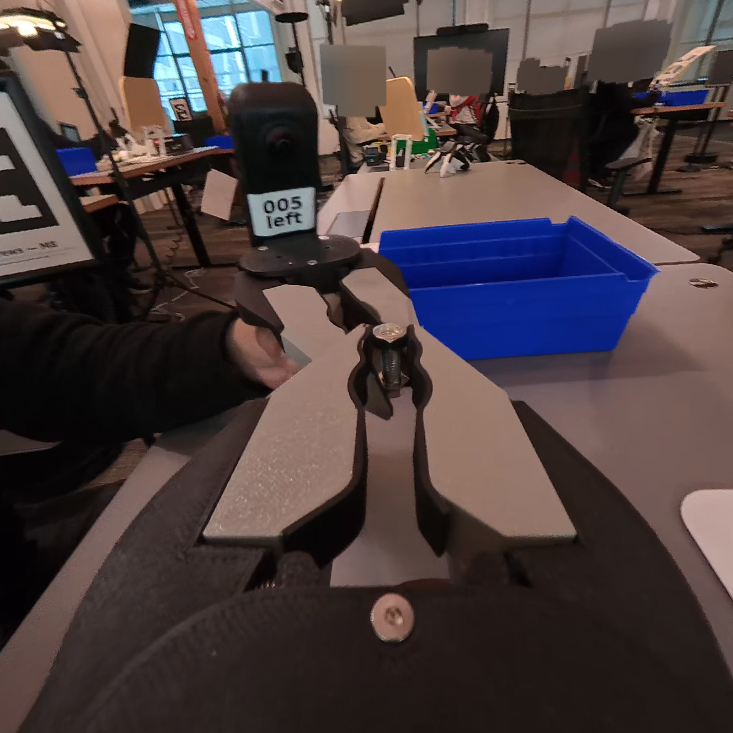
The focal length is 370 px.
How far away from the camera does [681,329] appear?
0.43 meters

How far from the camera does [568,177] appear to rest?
1643mm

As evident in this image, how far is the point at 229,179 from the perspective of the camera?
3.54 m

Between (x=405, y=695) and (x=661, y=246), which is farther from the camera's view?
(x=661, y=246)

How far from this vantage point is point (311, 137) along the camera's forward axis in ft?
0.67

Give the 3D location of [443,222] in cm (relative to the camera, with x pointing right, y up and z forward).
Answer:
(19.4, 35.5, 89.4)

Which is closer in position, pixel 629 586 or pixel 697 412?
pixel 629 586

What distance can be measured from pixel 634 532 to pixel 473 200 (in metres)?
1.14

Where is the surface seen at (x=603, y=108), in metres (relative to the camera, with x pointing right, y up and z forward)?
(2.296, 2.489, 3.376)

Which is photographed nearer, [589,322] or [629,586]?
[629,586]

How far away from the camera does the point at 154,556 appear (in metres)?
0.06

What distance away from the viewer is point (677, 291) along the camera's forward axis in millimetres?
503

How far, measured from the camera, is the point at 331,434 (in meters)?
0.09

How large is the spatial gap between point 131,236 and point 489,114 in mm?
4136

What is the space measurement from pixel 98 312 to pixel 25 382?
5.943ft

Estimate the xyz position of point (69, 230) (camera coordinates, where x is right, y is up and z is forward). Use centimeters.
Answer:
(-54.0, 25.0, 71.5)

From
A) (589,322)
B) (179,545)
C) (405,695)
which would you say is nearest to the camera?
(405,695)

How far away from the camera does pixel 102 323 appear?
41.1 centimetres

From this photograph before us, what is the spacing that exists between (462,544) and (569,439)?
11.85 inches

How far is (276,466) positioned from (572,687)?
0.06 metres

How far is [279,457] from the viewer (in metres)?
0.08

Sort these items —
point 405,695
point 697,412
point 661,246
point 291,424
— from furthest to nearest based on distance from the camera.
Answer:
point 661,246
point 697,412
point 291,424
point 405,695

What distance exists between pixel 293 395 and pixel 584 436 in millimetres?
314
